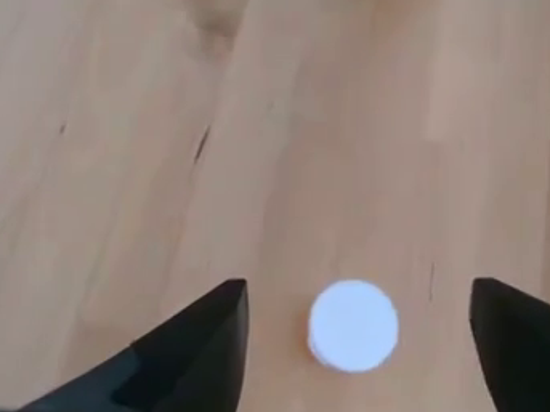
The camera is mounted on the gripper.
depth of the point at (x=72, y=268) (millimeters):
319
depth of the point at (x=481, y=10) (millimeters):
389
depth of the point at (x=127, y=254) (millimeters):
323
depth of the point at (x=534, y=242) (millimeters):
337
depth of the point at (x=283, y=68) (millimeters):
366
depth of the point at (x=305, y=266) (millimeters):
326
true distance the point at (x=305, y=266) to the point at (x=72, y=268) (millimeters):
140
